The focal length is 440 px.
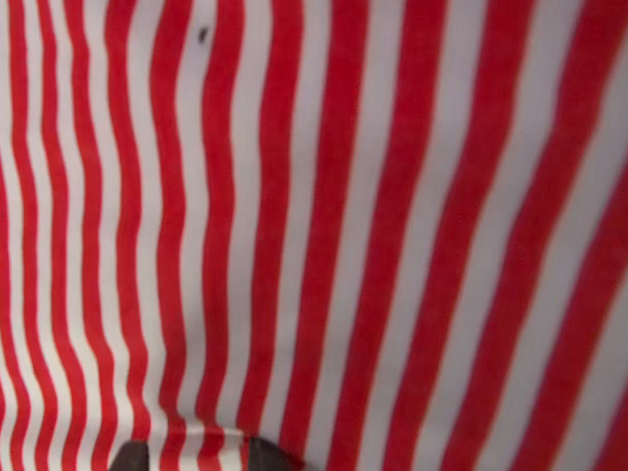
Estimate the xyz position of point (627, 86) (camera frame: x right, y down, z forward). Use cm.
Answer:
(4.0, -1.9, 7.1)

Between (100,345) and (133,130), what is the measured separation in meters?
0.06

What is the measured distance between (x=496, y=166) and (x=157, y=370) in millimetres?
89

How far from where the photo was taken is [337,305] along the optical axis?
0.333 feet

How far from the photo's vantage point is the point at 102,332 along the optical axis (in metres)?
0.11

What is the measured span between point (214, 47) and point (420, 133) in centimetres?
3.8

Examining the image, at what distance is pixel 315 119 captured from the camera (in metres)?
0.08

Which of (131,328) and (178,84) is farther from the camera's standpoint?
(131,328)

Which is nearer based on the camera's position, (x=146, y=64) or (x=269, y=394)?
(x=146, y=64)

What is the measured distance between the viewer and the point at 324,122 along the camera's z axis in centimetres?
8.1

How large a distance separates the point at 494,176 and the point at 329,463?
2.75 inches

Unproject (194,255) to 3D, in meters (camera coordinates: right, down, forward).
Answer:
(-0.029, 0.004, 0.102)

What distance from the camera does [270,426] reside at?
0.11m

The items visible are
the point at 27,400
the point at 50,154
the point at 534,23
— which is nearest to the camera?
the point at 534,23

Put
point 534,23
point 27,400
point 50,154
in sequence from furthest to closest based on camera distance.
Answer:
point 27,400 → point 50,154 → point 534,23

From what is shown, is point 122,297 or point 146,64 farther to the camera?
point 122,297

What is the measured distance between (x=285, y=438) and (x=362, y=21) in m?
0.09

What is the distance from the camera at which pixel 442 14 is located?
71mm

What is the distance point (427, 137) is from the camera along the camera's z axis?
0.259 feet

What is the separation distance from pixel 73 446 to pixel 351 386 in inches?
3.35

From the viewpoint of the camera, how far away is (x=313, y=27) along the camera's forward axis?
0.07 m

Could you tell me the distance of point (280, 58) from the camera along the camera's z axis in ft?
0.25

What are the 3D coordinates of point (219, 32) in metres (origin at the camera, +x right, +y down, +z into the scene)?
(-0.017, -0.035, 0.078)
